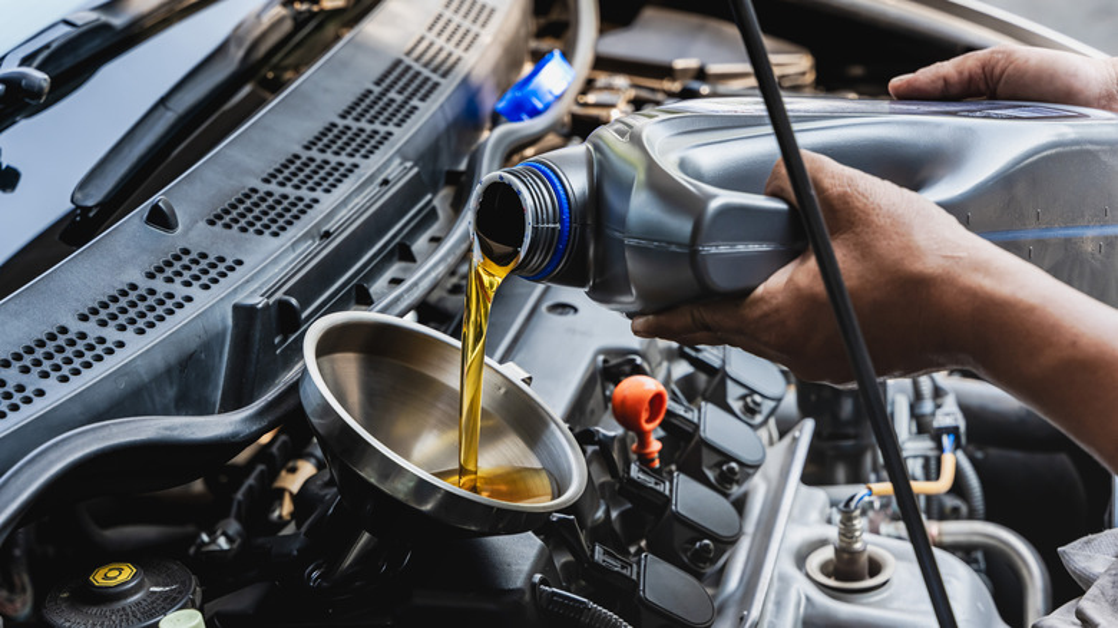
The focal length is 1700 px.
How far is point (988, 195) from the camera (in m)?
0.735
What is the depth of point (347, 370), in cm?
70.8
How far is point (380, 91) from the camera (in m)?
0.939
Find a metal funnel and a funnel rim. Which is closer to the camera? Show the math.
Metal funnel: pixel (417, 427), depth ≈ 73.7 cm
Funnel rim: pixel (406, 463), depth ≈ 63.3 cm
Depths: 63.3 < 73.7
Closer to the camera: funnel rim
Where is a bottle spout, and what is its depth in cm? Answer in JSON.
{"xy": [533, 214], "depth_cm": 65.6}
